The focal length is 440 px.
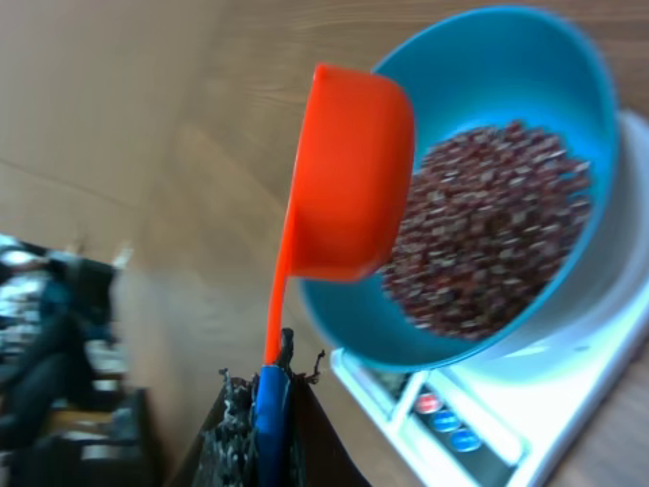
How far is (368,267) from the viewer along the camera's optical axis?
0.115 m

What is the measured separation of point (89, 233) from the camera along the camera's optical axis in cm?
88.1

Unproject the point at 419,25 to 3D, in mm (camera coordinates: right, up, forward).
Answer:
(84, 195, 400)

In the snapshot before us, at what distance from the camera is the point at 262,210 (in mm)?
523

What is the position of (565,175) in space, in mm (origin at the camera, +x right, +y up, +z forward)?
(111, 32, 214)

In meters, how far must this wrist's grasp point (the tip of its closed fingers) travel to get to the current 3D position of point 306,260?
0.035

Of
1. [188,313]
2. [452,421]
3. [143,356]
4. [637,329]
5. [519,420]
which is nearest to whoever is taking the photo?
[637,329]

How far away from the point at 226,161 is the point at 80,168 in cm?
37.6

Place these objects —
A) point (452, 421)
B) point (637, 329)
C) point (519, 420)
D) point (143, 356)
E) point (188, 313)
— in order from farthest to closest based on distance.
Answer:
point (143, 356)
point (188, 313)
point (452, 421)
point (519, 420)
point (637, 329)

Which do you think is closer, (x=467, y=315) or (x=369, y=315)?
(x=467, y=315)

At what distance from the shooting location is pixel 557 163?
0.218 metres

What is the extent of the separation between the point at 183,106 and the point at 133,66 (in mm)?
122

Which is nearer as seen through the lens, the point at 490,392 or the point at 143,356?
the point at 490,392

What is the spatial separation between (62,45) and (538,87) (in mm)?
799

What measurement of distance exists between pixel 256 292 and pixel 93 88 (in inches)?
22.66

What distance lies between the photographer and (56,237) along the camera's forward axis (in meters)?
0.843

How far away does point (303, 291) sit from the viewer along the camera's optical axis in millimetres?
242

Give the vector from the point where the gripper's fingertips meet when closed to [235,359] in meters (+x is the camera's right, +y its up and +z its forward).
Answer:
(-0.088, -0.092, 0.380)

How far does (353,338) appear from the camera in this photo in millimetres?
220

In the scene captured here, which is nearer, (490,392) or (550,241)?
(550,241)

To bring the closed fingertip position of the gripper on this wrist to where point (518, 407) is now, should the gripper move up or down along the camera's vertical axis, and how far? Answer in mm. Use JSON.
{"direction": "down", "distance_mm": 45}

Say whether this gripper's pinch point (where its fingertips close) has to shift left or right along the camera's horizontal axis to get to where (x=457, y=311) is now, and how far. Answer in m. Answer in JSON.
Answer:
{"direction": "right", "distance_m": 0.076}

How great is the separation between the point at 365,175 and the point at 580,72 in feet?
0.427

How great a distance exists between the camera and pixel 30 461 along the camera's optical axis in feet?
1.408

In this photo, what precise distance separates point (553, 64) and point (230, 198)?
463mm

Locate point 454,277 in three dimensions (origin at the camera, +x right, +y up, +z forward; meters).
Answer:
(0.066, -0.018, 0.233)

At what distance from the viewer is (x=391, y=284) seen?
0.260 meters
